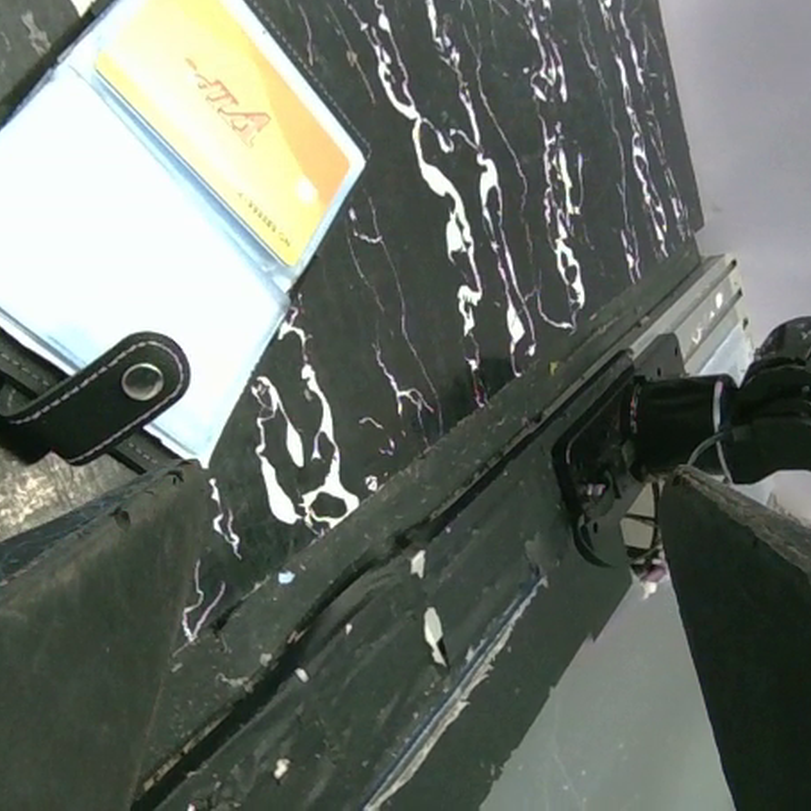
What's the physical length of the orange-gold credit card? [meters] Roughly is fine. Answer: Around 0.09 m
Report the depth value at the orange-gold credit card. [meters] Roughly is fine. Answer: Around 0.24 m
